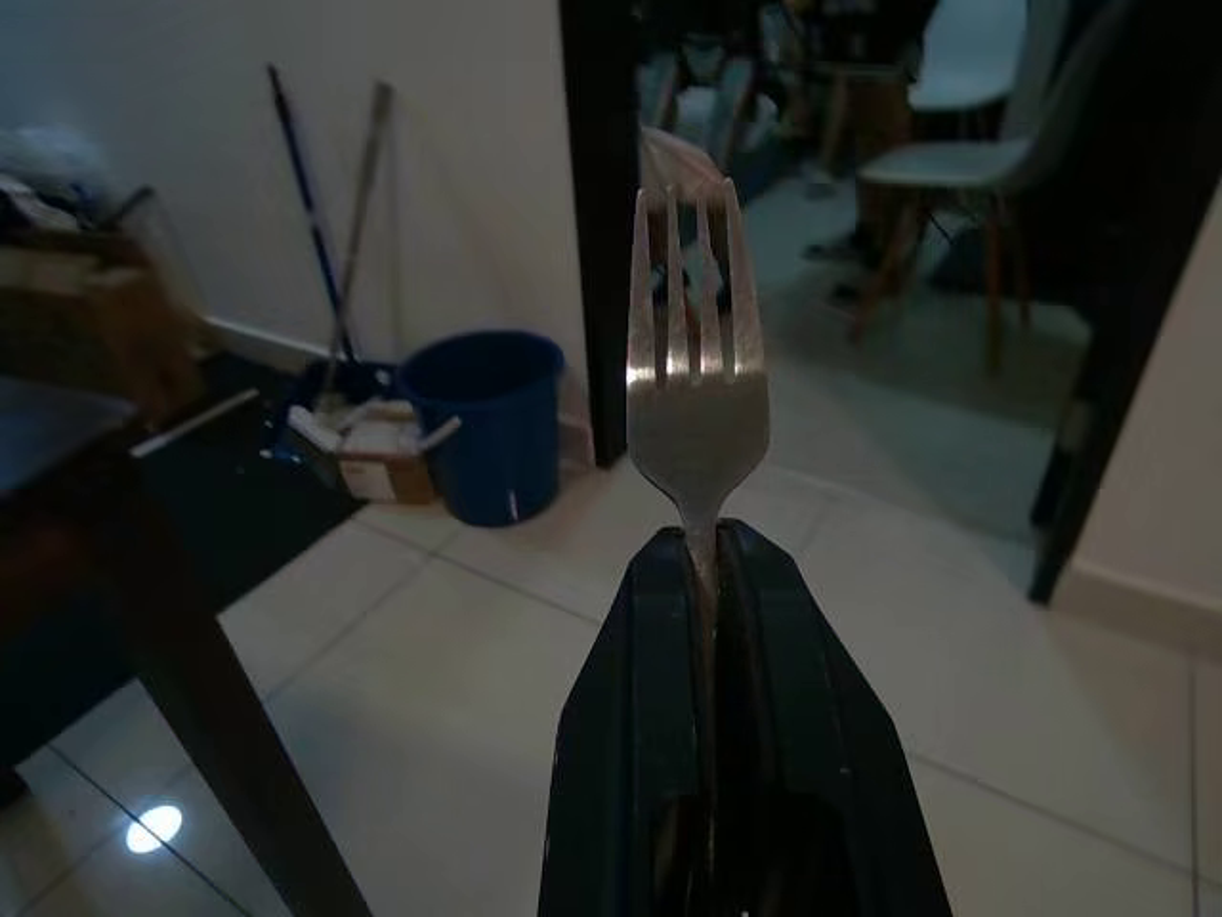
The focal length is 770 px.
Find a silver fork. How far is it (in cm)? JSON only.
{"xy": [697, 419], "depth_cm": 11.8}
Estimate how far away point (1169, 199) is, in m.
0.834
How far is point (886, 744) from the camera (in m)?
0.071
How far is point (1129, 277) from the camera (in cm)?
91.9
